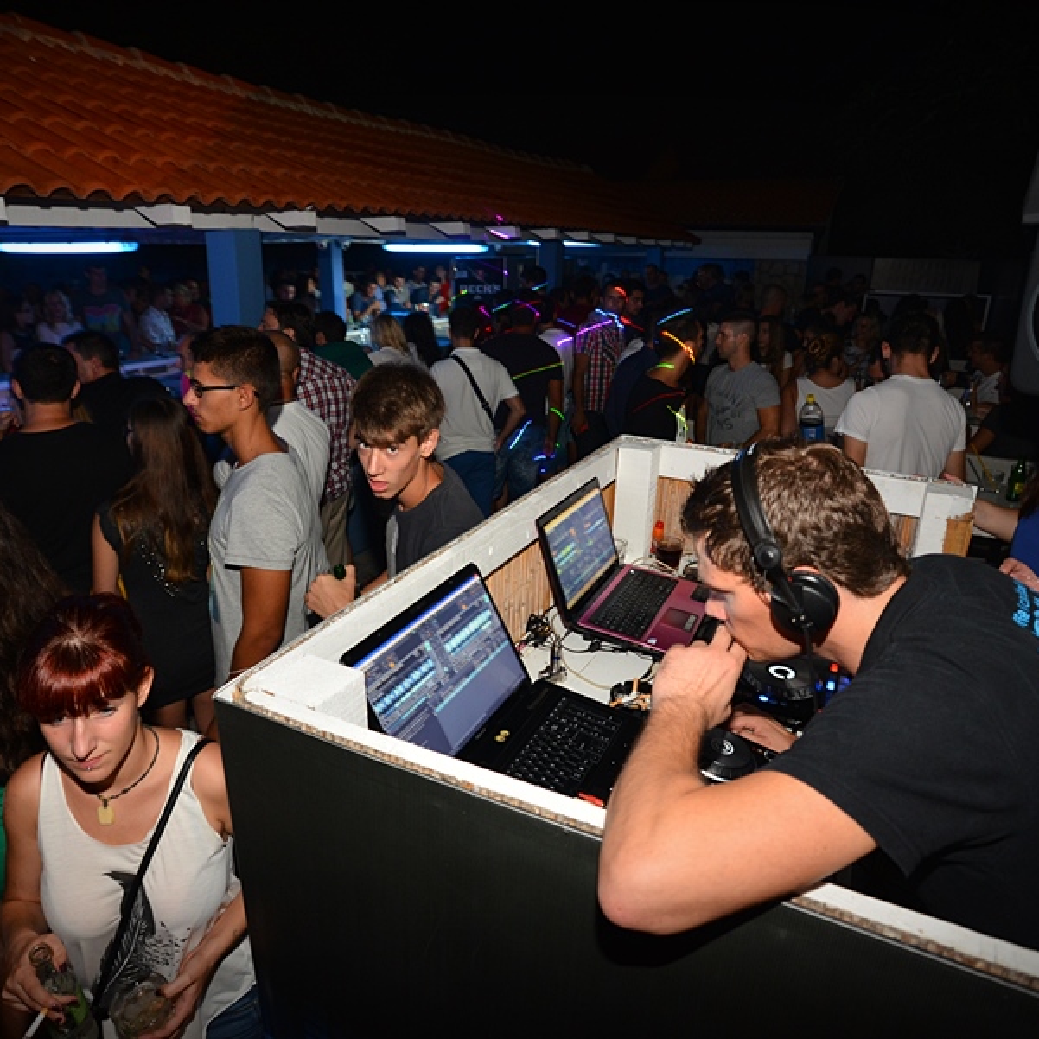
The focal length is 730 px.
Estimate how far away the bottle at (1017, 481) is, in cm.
345.6
